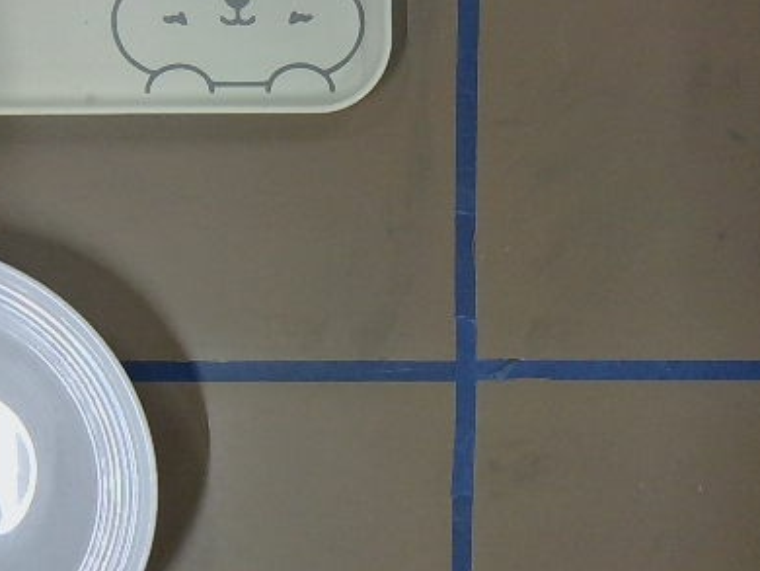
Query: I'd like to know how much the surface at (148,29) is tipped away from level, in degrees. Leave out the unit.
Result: 0
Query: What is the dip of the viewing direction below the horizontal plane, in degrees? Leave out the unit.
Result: 85
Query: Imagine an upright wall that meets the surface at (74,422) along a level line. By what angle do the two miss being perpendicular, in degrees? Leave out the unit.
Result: 39
